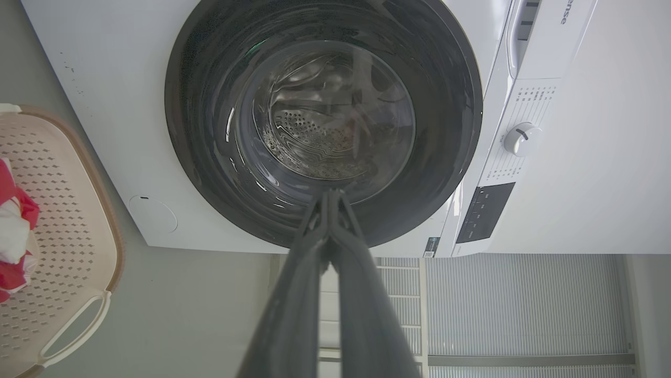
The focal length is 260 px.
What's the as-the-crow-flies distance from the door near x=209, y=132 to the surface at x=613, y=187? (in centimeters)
Estimated: 83.4 centimeters.
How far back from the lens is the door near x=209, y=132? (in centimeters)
It's 42.5 centimeters away.
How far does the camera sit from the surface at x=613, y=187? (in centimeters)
Around 54.0 centimeters.
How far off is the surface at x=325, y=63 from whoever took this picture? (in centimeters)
Its depth is about 41.6 centimeters.
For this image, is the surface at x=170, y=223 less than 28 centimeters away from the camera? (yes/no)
no
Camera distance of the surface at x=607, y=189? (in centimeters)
54.4 centimeters from the camera.
